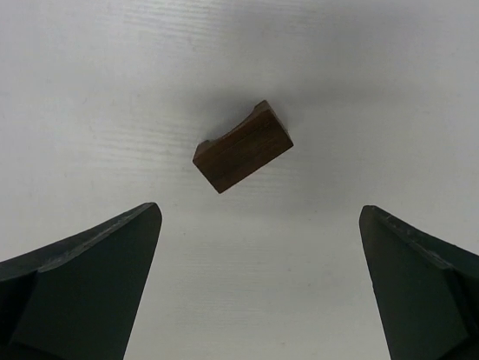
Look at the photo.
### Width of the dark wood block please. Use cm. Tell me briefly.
The width across the dark wood block works out to 2.9 cm.

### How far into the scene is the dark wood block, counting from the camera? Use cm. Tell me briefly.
The distance between the lens and the dark wood block is 21.2 cm.

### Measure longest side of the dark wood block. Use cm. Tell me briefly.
The estimate for the length of the dark wood block is 5.8 cm.

